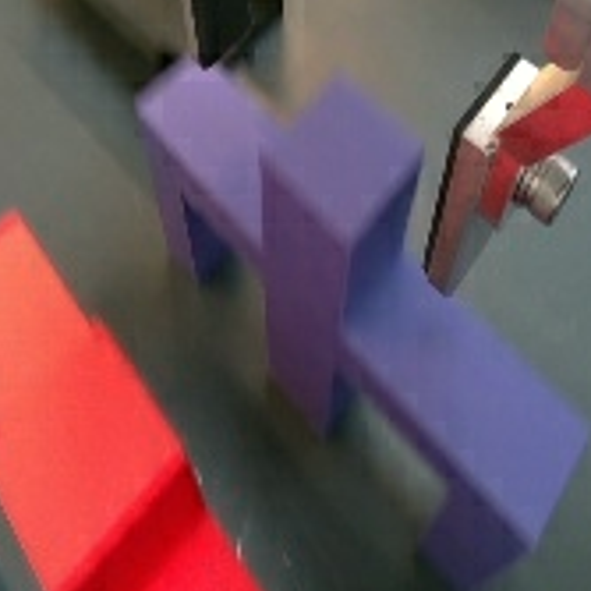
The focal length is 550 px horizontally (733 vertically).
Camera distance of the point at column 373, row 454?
The distance from the camera to the point at column 373, row 454 is 21.1 cm.
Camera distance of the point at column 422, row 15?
The distance from the camera to the point at column 422, row 15 is 30.3 cm.
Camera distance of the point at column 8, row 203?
The distance from the camera to the point at column 8, row 203 is 25.2 cm.
